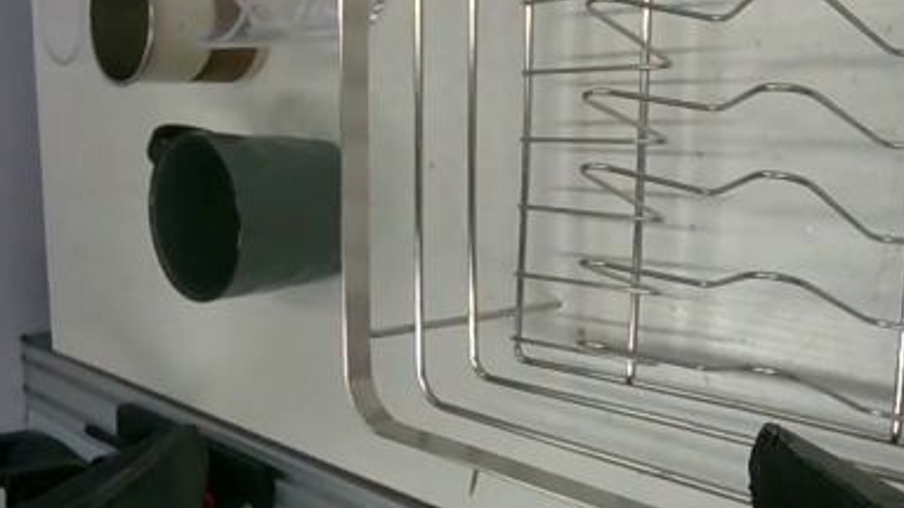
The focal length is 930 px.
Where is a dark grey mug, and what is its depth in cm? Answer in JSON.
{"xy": [241, 204], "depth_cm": 45.8}
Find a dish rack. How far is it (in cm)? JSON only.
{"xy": [777, 93], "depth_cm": 35.5}
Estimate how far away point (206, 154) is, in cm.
49.5
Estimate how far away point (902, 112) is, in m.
0.33
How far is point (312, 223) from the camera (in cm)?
49.6
